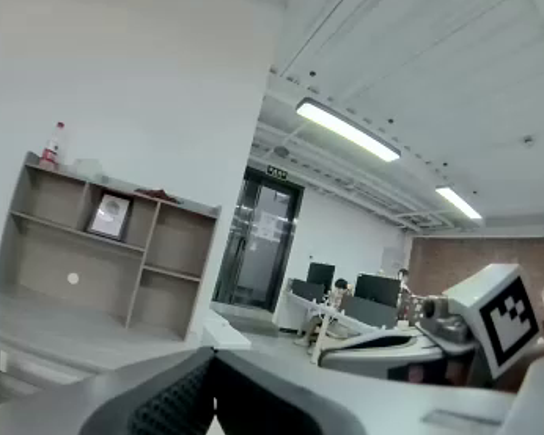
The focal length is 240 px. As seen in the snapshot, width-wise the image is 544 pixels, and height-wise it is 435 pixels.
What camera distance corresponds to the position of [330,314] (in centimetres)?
321.1

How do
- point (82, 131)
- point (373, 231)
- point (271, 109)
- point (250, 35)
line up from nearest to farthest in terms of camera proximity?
point (82, 131) → point (250, 35) → point (271, 109) → point (373, 231)

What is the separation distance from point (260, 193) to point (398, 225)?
380.4 cm

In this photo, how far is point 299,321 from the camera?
4.638m

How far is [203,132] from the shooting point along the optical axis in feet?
3.838

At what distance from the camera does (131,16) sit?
104.8 centimetres

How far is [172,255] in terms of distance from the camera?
103.8cm

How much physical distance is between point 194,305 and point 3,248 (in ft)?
2.970

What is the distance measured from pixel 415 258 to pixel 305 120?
4.820m

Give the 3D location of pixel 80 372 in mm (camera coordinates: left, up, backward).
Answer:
(535, -466, -466)

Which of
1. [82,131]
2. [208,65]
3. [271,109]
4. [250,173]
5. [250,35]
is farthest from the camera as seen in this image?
[250,173]

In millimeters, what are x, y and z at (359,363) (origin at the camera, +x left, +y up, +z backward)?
(-82, -125, -192)

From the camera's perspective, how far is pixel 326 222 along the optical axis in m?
5.139

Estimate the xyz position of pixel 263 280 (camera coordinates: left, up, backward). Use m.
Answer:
(0.141, -1.211, -4.537)

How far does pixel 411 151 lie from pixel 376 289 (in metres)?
1.975

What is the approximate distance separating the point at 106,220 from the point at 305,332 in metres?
4.594

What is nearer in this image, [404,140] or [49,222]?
[49,222]

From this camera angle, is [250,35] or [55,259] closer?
[55,259]

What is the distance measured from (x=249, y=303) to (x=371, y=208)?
128.21 inches

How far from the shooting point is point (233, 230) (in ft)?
14.202

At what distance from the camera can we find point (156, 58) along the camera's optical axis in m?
1.092

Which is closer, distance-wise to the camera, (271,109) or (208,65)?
(208,65)

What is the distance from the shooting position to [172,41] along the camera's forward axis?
1.142m
